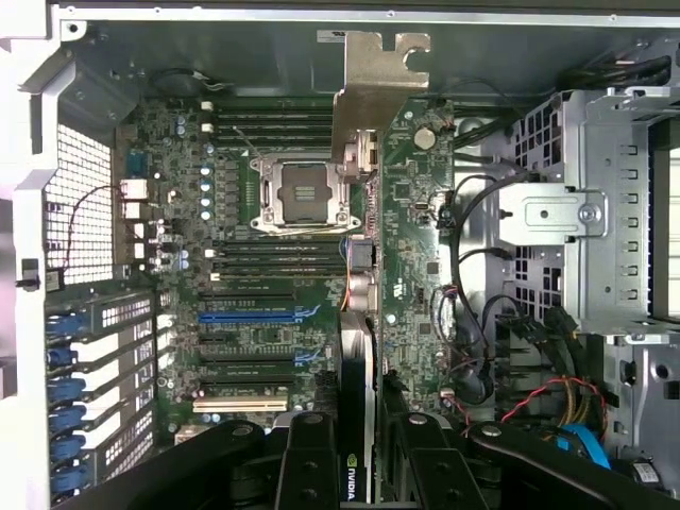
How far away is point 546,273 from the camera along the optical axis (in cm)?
35.5

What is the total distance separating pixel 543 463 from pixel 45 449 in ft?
0.908

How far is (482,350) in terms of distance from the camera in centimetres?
39.1

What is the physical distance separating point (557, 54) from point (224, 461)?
34.7cm

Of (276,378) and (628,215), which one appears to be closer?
(628,215)

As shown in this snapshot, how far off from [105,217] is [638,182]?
430 mm

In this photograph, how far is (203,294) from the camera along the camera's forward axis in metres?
0.392

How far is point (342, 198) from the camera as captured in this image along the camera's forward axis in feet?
1.293

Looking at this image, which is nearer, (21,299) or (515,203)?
(21,299)

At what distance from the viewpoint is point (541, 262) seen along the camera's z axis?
0.363 m

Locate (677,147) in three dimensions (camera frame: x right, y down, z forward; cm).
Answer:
(25.5, -8.5, 31.2)

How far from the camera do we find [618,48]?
0.299m

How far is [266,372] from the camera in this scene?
39.7 centimetres

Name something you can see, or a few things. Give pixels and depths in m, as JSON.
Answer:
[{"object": "bracket", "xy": [374, 75], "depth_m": 0.117}]

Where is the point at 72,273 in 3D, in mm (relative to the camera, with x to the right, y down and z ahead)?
(-191, 10, 297)

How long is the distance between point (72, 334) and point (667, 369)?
409 mm

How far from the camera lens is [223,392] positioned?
1.301 ft

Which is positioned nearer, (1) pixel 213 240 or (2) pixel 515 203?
(2) pixel 515 203
